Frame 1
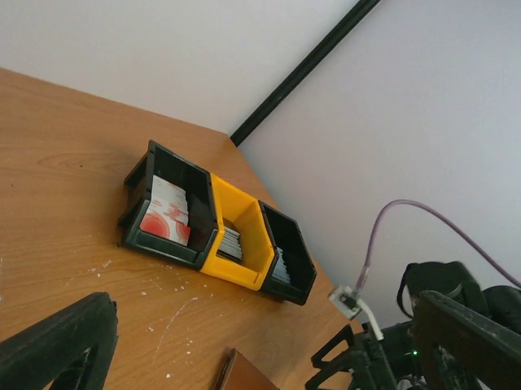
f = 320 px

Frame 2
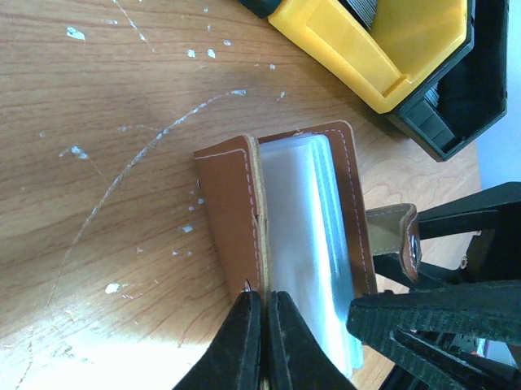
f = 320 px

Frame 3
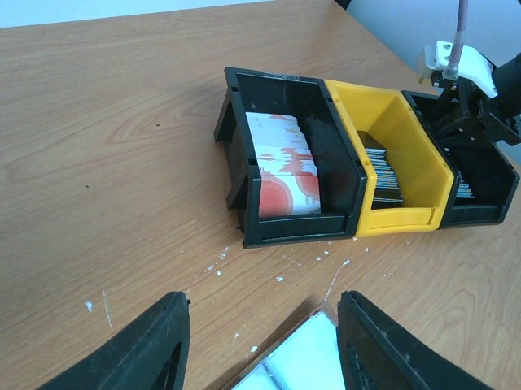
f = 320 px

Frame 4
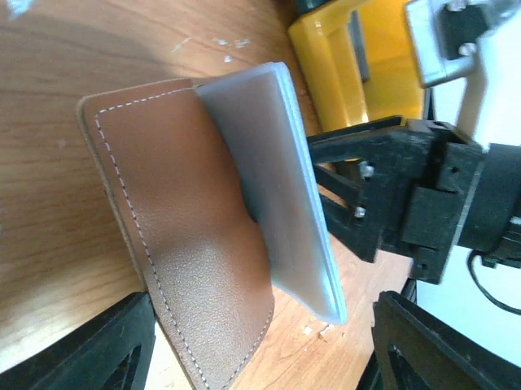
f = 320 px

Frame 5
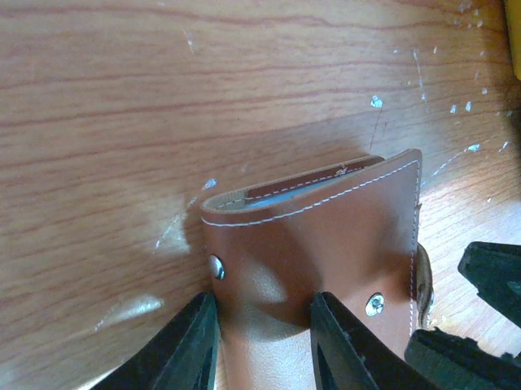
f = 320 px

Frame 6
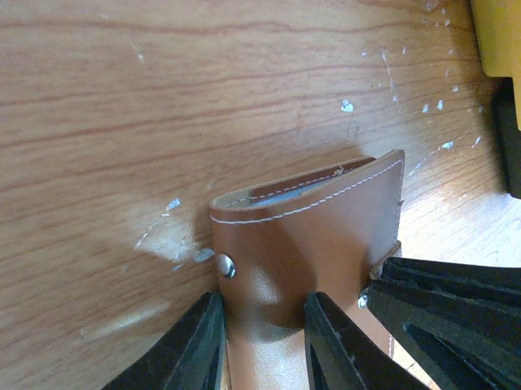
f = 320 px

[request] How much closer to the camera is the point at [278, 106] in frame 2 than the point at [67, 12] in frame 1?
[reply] 11.1 in.
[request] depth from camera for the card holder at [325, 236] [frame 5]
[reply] 3.5 in.
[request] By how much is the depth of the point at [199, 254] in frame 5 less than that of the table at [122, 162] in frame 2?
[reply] 1.7 in.
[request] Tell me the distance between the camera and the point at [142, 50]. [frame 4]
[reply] 5.2 in.
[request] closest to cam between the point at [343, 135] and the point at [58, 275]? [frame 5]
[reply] The point at [58, 275].
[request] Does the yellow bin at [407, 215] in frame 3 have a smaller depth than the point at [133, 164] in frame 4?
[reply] No.
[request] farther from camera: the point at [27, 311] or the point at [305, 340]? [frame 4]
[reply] The point at [305, 340].
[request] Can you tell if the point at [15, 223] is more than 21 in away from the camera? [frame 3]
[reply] No.
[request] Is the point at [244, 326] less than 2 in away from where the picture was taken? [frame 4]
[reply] No.
